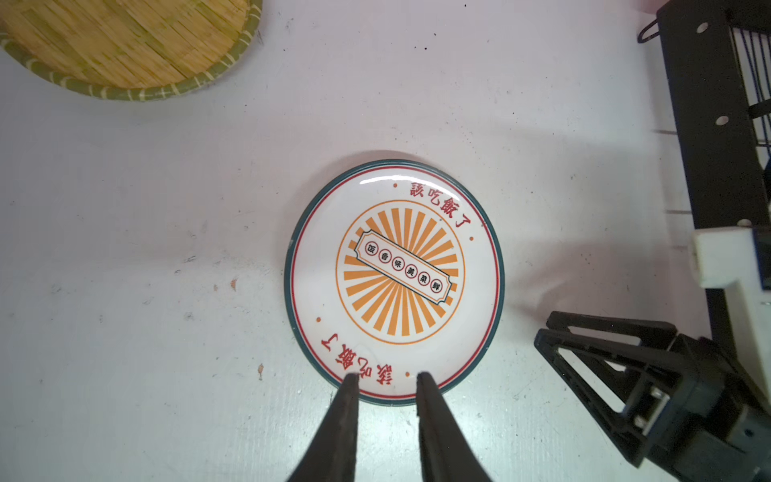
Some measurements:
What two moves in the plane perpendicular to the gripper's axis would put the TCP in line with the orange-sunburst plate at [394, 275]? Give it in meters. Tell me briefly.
It's 0.006 meters to the right and 0.043 meters down.
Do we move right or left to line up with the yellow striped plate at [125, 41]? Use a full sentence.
Relative to the gripper, the yellow striped plate at [125, 41] is on the left.
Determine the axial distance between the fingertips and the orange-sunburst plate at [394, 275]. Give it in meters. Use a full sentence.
The fingertips would come level with the orange-sunburst plate at [394, 275] after a forward move of 0.130 meters.
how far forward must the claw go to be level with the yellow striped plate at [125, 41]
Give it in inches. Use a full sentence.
Along the tool axis, the yellow striped plate at [125, 41] sits beyond the tool tip by 6.9 inches.
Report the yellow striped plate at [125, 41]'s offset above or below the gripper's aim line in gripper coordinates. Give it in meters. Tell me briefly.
The gripper should go 0.119 meters up.
